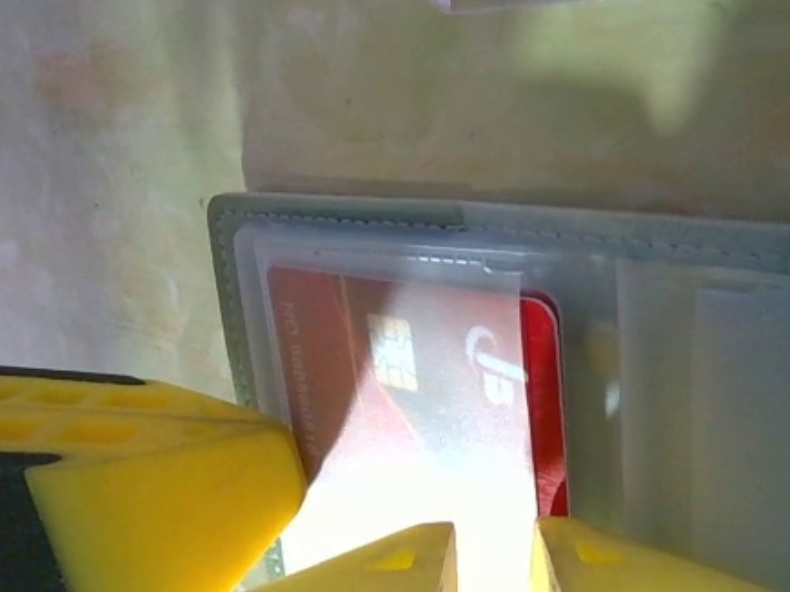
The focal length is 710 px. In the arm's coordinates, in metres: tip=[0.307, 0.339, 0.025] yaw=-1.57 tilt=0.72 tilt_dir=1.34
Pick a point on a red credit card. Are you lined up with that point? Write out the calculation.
Red credit card: pixel (444, 369)
Going straight down, the gripper lands at: (517, 539)
Gap right in the image ≈ -0.011 m
Gap up in the image ≈ 0.023 m
Image right, in the arm's axes = (cos(yaw), sin(yaw)) = (cos(-1.57), sin(-1.57)) = (0.001, -1.000)
Image up, in the arm's axes = (-sin(yaw), cos(yaw)) = (1.000, 0.001)
Move = gap right * image right + gap up * image up = -0.011 * (0.001, -1.000) + 0.023 * (1.000, 0.001) = (0.023, 0.011) m
New position = tip + move = (0.307, 0.339) + (0.023, 0.011) = (0.330, 0.350) m
Length of the move = sqrt(0.023^2 + 0.011^2) = 0.025 m
Lined up (within 0.02 m)? 0.025 >= 0.02, so no
